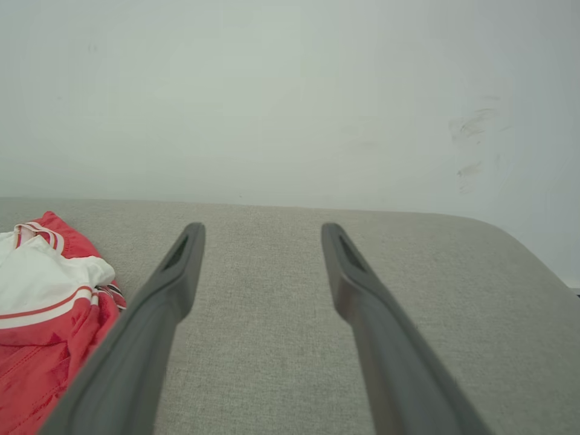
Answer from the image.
Is the surface at [321, 182] located more distant from the camera compared to the surface at [284, 298]? Return a boolean.
True
Which object, the surface at [56, 267] or the surface at [526, 65], has more distance to the camera?
surface at [526, 65]
From this vantage point, how far off is the surface at [333, 31]? Answer in centimetres. Round it. Leave out the unit.
51
What's the depth of the surface at [247, 73] in this frame? Answer in centimetres. Round it. Leave out the unit.
54
How far into the scene is the surface at [298, 143], counting from the camera? Answer in centimetres. Round it. Leave out the unit.
61
Judging from the image, how far is the surface at [298, 143] from the surface at [321, 182]? Answer in centimetres. Round it. Leave out the unit.
10
